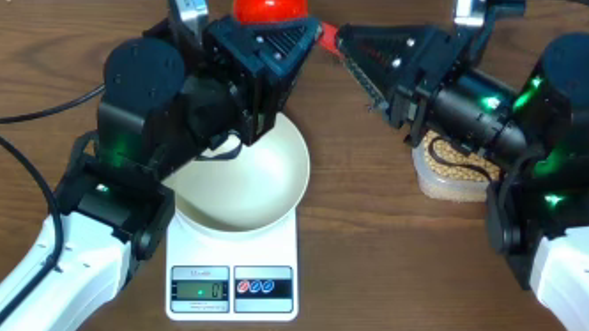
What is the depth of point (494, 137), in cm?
63.5
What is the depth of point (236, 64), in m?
0.621
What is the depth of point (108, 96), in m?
0.545
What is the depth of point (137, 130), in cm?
53.9
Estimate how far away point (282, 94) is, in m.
0.665
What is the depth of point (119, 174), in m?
0.611
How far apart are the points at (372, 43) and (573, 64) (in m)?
0.184
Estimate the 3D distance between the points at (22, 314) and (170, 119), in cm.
17.6
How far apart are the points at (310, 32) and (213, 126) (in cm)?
12.4
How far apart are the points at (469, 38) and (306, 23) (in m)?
0.133
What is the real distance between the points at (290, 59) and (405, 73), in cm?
9.1
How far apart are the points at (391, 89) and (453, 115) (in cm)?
5.3
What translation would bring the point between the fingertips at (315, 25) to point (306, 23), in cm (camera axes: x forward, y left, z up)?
-0.8, 0.9, -0.1
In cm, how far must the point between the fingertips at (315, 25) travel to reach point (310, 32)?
1.6
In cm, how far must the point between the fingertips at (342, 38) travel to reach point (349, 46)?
2.0
